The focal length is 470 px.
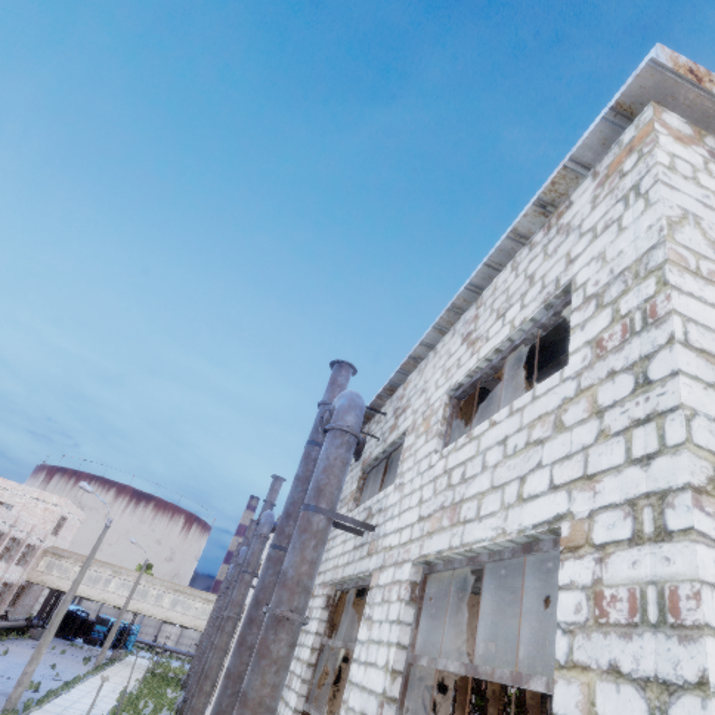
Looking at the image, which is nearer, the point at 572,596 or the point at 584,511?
the point at 572,596

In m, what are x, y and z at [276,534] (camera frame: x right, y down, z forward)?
(-1.93, 4.35, 11.49)

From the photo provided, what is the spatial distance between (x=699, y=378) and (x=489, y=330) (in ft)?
11.8

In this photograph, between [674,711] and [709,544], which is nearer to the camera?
[674,711]

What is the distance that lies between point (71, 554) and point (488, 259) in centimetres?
5826

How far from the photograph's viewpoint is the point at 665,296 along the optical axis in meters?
3.32

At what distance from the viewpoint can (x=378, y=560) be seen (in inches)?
281

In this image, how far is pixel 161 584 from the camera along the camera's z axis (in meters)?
50.5

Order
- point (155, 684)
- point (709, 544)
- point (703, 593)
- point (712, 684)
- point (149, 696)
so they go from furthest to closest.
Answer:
point (155, 684) > point (149, 696) > point (709, 544) > point (703, 593) > point (712, 684)

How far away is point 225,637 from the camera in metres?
18.1

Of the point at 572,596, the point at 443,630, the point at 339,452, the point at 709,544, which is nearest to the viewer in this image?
the point at 709,544

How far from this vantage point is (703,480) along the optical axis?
2552 mm

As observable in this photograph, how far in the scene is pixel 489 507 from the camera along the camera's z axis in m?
4.53

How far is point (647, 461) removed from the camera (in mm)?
2864

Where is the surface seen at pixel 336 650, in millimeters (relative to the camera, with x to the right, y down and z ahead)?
(-422, 6168, 9686)

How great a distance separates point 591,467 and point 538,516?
0.66m

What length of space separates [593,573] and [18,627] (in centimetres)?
5766

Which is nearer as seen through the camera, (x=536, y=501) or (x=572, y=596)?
(x=572, y=596)

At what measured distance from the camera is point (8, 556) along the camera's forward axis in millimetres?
42742

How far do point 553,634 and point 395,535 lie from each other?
54.5 ft

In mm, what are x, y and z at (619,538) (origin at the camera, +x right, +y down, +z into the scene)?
(1642, 1136, 2832)

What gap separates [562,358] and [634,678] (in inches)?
235

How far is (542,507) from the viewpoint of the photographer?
12.2ft
